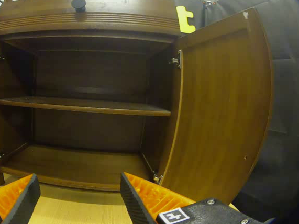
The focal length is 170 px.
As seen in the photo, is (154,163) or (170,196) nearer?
(170,196)

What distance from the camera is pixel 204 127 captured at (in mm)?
339

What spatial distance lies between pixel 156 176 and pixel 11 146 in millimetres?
532

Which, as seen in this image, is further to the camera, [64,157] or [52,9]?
[64,157]

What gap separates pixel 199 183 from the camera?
31.8 centimetres

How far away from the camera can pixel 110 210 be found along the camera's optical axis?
18.00 inches

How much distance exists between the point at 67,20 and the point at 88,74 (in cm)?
37.8

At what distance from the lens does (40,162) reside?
1.658 feet

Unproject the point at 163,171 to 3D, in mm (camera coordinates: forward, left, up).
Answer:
(473, -53, -192)

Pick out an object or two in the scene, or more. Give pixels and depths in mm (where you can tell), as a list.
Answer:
- wooden shoe cabinet [81,16]: 345 mm
- bare shelf [81,106]

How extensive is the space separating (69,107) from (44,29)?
0.822 feet

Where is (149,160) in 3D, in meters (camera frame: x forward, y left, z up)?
(0.637, -0.011, -0.210)

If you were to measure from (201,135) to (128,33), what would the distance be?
0.33 meters

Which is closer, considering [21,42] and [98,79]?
[21,42]

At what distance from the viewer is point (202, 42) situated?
1.078 feet

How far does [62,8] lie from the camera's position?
32.7 centimetres

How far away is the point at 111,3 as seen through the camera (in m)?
0.36

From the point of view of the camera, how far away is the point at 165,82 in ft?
1.77
